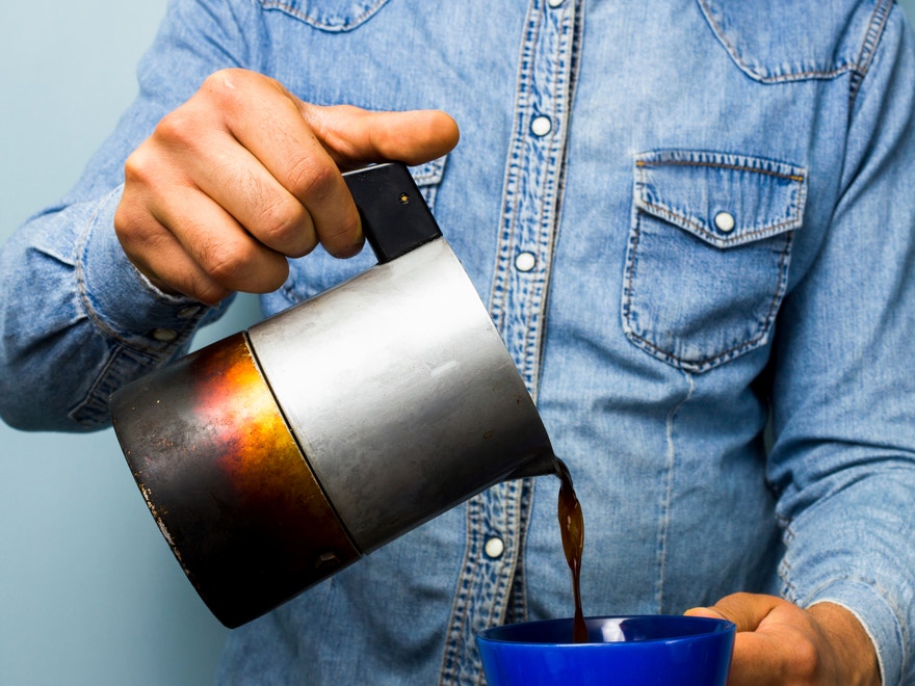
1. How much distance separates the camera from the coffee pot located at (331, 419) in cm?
60.8cm
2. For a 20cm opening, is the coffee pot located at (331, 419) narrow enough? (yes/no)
Yes
